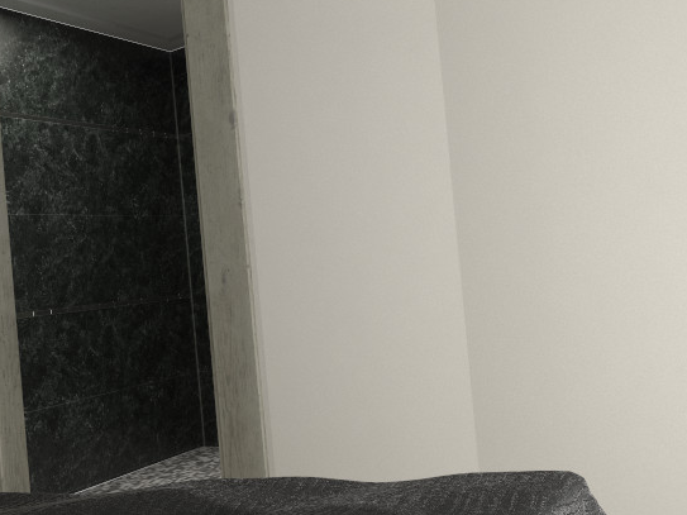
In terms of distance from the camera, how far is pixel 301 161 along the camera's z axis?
12.7ft

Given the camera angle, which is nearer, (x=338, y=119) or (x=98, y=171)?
(x=338, y=119)

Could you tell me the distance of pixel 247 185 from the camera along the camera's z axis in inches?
156

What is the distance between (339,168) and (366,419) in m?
0.86

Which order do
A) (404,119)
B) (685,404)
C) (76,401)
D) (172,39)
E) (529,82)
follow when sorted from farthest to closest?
(172,39)
(76,401)
(404,119)
(529,82)
(685,404)

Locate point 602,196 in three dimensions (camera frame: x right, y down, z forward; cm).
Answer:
(80, -19, 336)

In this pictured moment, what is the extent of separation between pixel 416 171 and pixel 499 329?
60 centimetres

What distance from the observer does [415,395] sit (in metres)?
3.73

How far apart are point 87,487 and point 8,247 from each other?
2.50 metres

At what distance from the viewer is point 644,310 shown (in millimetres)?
3301

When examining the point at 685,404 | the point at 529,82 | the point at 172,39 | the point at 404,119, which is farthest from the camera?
the point at 172,39

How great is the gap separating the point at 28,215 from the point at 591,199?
4.11m

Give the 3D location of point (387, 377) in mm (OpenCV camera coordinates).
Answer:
(153, 405, 3770)

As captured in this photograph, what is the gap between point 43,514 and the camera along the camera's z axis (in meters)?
1.94

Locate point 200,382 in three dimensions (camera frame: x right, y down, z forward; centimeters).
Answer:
(-98, 88, 807)

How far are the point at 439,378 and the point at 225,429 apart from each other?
2.73 ft

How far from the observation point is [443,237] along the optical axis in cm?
367

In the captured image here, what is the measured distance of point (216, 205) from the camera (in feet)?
13.2

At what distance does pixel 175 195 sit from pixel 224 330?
162 inches

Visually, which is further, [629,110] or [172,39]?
[172,39]

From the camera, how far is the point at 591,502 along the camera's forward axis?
5.95ft

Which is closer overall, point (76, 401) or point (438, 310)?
point (438, 310)

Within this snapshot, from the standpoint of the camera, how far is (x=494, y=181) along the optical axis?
357 centimetres
